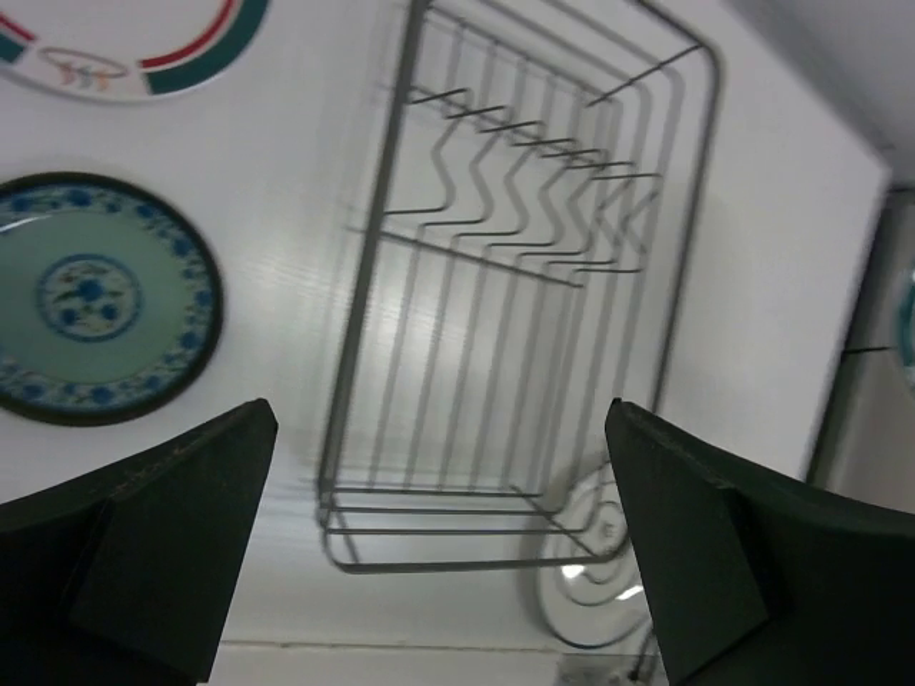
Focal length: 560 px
Before grasping the rack at (516, 217), should you move the gripper right?
Yep
Along the direction of approach, how far does the patterned plate at (112, 289) lie ahead of the tips, in mm?
169 millimetres
Left of the end effector or right of it, where's the patterned plate at (112, 289)?
Left
What forward advance puts the fingertips level with the rack at (516, 217), in mm?
311 millimetres
